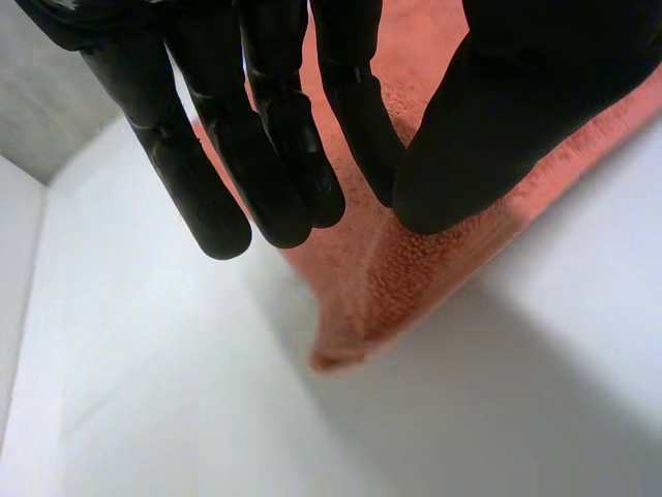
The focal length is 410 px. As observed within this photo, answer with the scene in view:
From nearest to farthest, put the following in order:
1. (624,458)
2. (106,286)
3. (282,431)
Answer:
(624,458), (282,431), (106,286)

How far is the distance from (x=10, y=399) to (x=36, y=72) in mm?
484

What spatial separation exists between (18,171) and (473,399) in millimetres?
714

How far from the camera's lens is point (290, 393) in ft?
0.63

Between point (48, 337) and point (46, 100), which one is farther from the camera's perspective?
point (46, 100)

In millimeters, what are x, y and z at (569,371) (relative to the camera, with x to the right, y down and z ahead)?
(83, 42, 141)

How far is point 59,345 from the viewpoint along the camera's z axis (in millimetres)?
326

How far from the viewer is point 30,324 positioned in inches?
14.82

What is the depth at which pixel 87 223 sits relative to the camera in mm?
449

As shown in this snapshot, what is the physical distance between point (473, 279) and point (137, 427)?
0.20 metres

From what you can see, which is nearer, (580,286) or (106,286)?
(580,286)

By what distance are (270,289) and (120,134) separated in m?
0.48

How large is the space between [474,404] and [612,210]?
0.313 ft

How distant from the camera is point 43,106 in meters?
0.60

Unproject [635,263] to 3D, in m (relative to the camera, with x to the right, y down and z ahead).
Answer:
(0.113, 0.004, 0.149)

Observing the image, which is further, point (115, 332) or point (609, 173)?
point (115, 332)

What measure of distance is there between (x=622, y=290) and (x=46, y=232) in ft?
1.95

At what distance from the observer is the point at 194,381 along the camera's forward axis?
226 millimetres

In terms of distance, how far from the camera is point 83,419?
26.0 cm

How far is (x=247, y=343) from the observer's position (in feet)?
0.72

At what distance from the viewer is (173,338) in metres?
0.25

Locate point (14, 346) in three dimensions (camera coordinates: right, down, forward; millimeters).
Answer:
(-282, 84, 358)

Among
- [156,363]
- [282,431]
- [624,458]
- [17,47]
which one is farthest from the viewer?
[17,47]
